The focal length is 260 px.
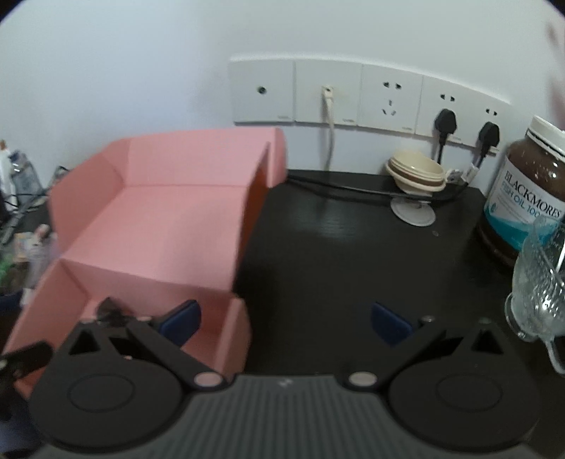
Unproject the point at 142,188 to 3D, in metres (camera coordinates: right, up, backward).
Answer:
(-0.147, 0.055, -0.242)

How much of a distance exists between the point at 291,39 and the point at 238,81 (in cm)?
8.9

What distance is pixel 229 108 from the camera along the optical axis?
325mm

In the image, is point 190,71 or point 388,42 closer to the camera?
point 388,42

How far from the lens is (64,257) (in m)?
0.162

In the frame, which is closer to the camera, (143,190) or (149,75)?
(143,190)

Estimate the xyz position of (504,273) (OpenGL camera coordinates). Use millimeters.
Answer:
(247, -37, -214)

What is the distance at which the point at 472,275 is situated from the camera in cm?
21.8

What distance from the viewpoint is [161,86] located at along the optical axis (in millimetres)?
303

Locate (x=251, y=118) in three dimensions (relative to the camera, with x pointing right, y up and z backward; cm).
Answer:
(-4.4, 16.7, -33.1)

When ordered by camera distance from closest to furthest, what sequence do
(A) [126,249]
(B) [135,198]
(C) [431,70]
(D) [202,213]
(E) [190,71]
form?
(A) [126,249] → (D) [202,213] → (B) [135,198] → (C) [431,70] → (E) [190,71]

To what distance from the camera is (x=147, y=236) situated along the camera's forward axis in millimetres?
184

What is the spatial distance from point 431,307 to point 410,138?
244 mm

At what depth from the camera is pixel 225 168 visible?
0.758 ft

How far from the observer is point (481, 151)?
0.297 meters

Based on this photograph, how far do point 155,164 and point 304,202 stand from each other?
0.566 ft

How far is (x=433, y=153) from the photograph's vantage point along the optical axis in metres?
0.329

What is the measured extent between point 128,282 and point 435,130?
0.400 m

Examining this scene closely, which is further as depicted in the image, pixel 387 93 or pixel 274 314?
pixel 387 93

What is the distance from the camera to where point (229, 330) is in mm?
124

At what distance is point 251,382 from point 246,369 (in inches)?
4.93

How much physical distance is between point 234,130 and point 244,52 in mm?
152

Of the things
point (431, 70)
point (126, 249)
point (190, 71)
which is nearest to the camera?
point (126, 249)
